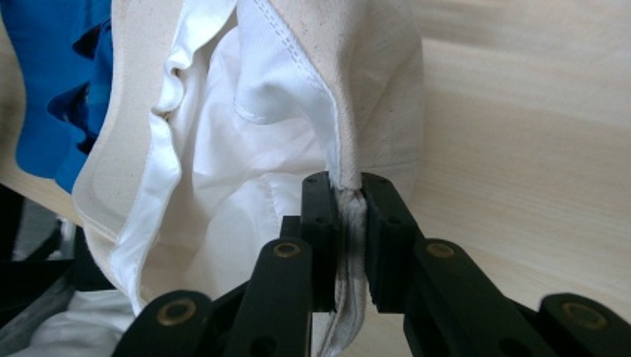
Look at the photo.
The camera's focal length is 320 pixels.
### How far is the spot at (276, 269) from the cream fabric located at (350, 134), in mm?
44 mm.

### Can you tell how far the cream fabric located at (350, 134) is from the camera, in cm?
9.1 cm.

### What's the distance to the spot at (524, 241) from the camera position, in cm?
17.3 cm.

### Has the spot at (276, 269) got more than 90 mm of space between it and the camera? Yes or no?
No.

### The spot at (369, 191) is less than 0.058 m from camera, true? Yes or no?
No.

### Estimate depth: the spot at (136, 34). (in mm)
222 mm.

